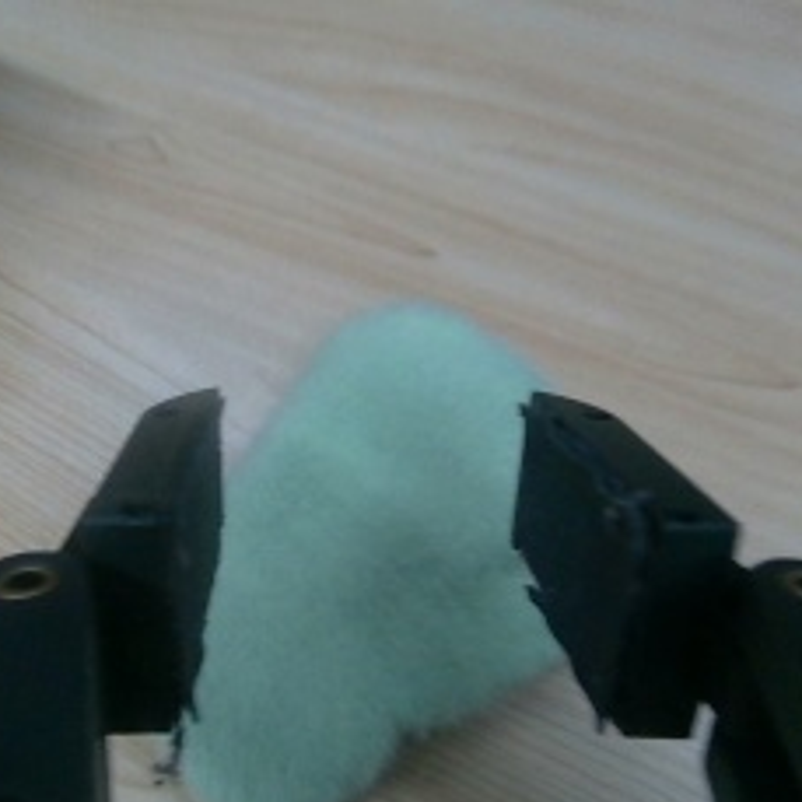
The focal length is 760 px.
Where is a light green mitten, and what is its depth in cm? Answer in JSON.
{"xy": [376, 625], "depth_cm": 14.6}
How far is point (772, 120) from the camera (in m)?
0.240
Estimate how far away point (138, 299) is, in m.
0.214
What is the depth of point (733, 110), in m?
0.242
